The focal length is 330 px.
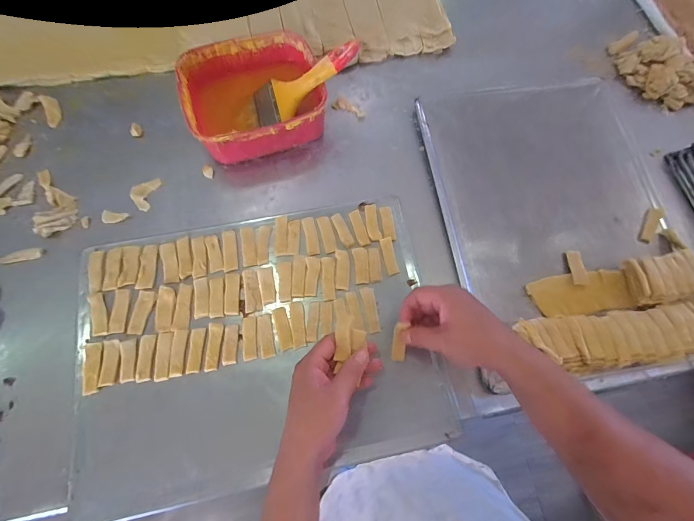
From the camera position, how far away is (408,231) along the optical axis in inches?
18.71

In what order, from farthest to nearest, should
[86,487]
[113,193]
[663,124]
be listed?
[663,124] > [113,193] > [86,487]

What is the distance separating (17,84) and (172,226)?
0.366 metres

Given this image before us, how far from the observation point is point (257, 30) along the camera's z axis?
0.570 m

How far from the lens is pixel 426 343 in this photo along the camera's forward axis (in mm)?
359

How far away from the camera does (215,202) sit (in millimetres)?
490

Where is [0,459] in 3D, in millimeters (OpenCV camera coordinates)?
(-413, 237, 395)

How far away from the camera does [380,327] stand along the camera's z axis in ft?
1.426

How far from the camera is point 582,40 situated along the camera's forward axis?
63.6cm

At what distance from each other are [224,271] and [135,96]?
0.343m

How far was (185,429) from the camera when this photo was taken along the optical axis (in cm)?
39.1

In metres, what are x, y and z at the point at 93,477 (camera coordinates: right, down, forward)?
(-0.289, 0.248, 0.378)

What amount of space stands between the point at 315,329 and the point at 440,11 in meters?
0.594

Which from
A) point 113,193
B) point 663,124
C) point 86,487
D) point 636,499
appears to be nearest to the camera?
point 636,499

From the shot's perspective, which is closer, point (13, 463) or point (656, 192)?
point (13, 463)

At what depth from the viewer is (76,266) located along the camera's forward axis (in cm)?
44.9

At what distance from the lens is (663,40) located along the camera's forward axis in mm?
556

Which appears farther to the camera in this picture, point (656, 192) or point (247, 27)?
point (247, 27)

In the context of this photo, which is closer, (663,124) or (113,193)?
(113,193)

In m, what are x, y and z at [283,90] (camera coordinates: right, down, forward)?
(-0.092, -0.245, 0.478)

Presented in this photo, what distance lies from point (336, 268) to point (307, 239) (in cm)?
5.8

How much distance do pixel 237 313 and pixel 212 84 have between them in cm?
35.2

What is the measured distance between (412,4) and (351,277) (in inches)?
20.37
